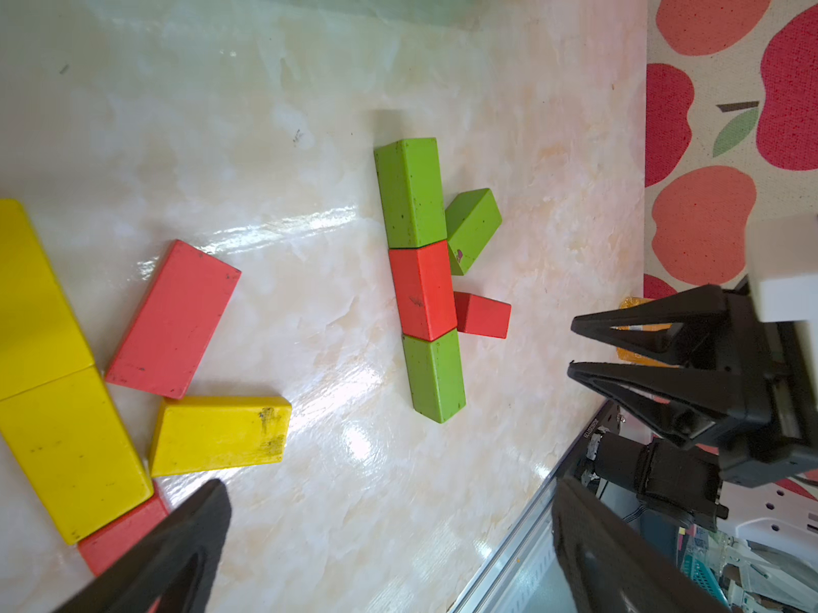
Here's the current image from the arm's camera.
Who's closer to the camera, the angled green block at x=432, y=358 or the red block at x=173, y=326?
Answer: The red block sits closer.
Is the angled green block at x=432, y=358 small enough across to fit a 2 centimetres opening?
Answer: no
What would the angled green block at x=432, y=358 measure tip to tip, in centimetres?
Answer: Probably 5.8 centimetres.
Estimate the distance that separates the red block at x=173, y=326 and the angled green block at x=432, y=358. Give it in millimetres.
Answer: Estimated: 153 millimetres.
